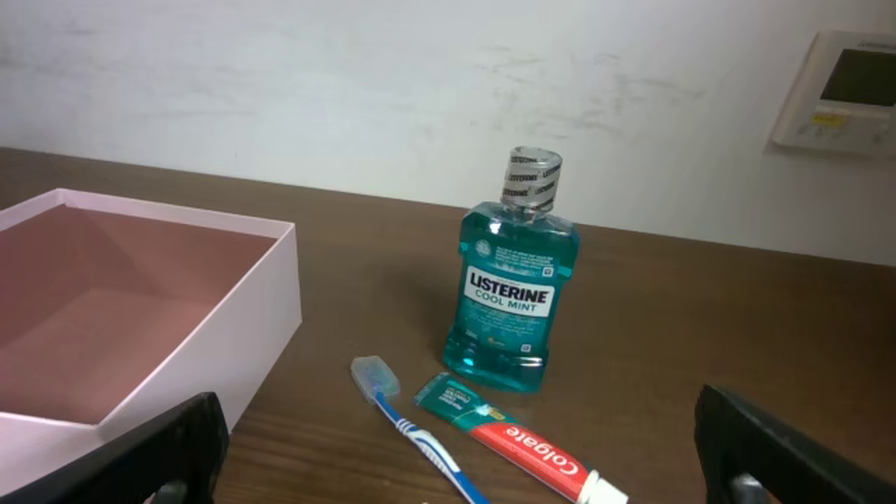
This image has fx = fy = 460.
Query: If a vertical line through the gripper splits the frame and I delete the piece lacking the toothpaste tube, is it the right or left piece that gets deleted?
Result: left
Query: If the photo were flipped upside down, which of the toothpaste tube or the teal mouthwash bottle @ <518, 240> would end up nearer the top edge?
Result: the toothpaste tube
